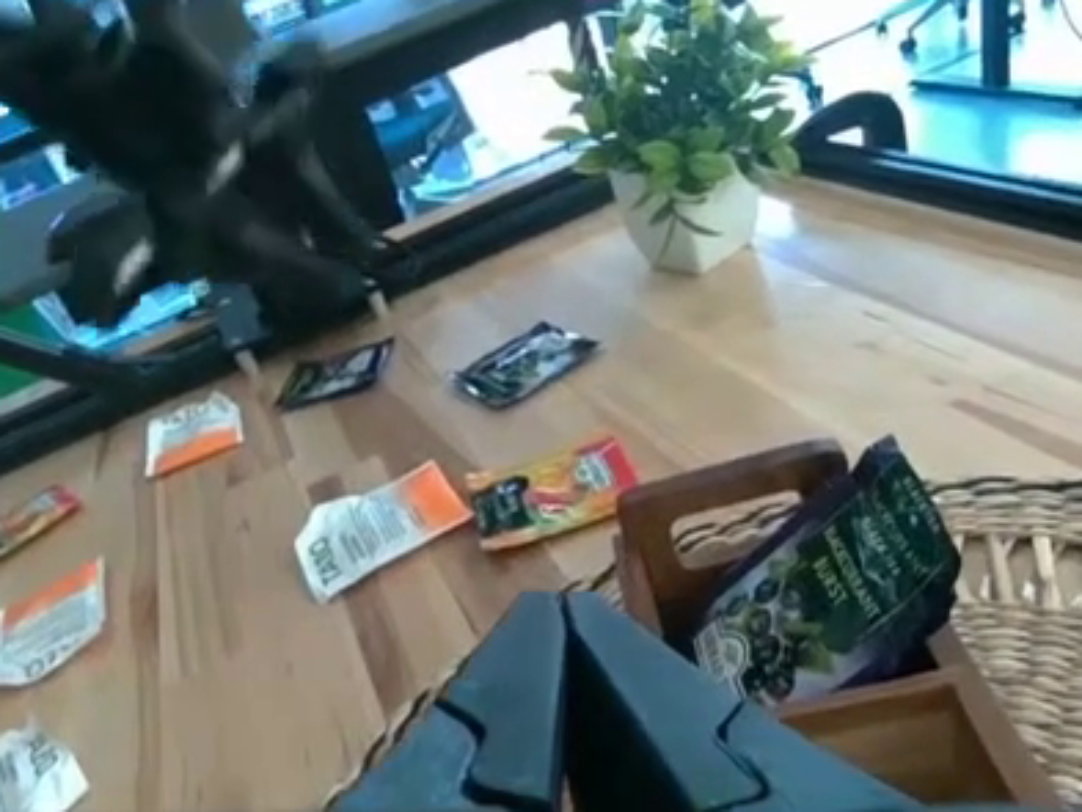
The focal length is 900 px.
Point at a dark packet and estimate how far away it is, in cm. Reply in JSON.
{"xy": [340, 375], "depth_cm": 60.4}
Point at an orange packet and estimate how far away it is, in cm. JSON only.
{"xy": [370, 527], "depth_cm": 43.5}
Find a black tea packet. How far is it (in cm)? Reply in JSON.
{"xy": [835, 598], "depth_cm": 23.1}
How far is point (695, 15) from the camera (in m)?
0.503
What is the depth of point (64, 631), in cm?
44.6
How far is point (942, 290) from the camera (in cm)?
46.0
